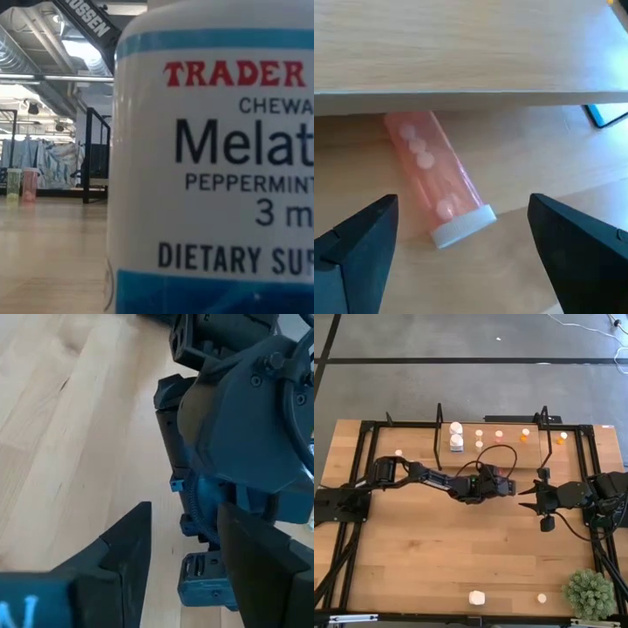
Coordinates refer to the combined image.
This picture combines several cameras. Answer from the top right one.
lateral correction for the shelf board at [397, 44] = Left.
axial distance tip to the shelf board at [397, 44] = 0.020 metres.
